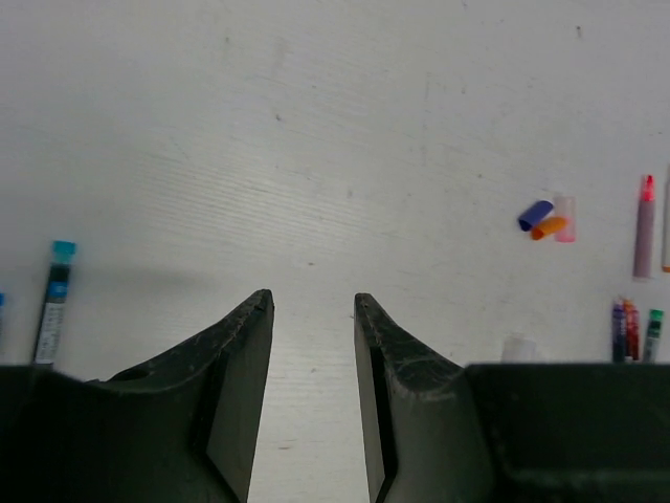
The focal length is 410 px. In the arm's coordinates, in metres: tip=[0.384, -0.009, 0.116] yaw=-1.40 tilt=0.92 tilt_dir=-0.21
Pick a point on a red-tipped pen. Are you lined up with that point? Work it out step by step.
Red-tipped pen: pixel (644, 224)
Spot straight below the gripper: (242, 275)
Error right in the image ~ 0.394 m
Error up in the image ~ 0.033 m
Image right, in the arm's axes = (cos(yaw), sin(yaw)) = (cos(-1.40), sin(-1.40)) = (0.170, -0.985)
Image up, in the arm's axes = (-sin(yaw), cos(yaw)) = (0.985, 0.170)
Move = error right * image right + error up * image up = 0.394 * (0.170, -0.985) + 0.033 * (0.985, 0.170) = (0.099, -0.382) m
New position = tip + move = (0.384, -0.009) + (0.099, -0.382) = (0.483, -0.391) m
Distance to move = sqrt(0.099**2 + (-0.382)**2) = 0.395 m
Lined up (within 0.02 m)? 0.395 >= 0.02, so no
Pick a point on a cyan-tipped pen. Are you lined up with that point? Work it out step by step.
Cyan-tipped pen: pixel (52, 299)
Spot straight below the gripper: (242, 275)
Error right in the image ~ -0.095 m
Error up in the image ~ -0.007 m
Image right, in the arm's axes = (cos(yaw), sin(yaw)) = (cos(-1.40), sin(-1.40)) = (0.170, -0.985)
Image up, in the arm's axes = (-sin(yaw), cos(yaw)) = (0.985, 0.170)
Move = error right * image right + error up * image up = -0.095 * (0.170, -0.985) + (-0.007) * (0.985, 0.170) = (-0.023, 0.092) m
New position = tip + move = (0.384, -0.009) + (-0.023, 0.092) = (0.361, 0.083) m
Distance to move = sqrt((-0.023)**2 + 0.092**2) = 0.095 m
Lined up (within 0.02 m)? 0.095 >= 0.02, so no
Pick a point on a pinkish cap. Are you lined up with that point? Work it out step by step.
Pinkish cap: pixel (565, 234)
Spot straight below the gripper: (242, 275)
Error right in the image ~ 0.280 m
Error up in the image ~ 0.025 m
Image right, in the arm's axes = (cos(yaw), sin(yaw)) = (cos(-1.40), sin(-1.40)) = (0.170, -0.985)
Image up, in the arm's axes = (-sin(yaw), cos(yaw)) = (0.985, 0.170)
Move = error right * image right + error up * image up = 0.280 * (0.170, -0.985) + 0.025 * (0.985, 0.170) = (0.072, -0.272) m
New position = tip + move = (0.384, -0.009) + (0.072, -0.272) = (0.456, -0.281) m
Distance to move = sqrt(0.072**2 + (-0.272)**2) = 0.281 m
Lined up (within 0.02 m)? 0.281 >= 0.02, so no
